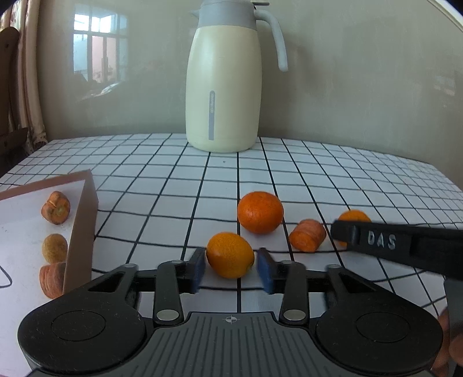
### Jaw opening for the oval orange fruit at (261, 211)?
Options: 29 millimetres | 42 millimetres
42 millimetres

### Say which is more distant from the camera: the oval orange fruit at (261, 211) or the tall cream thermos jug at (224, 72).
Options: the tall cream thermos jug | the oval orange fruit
the tall cream thermos jug

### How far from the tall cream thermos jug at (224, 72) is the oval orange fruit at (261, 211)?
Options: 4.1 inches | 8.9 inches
8.9 inches

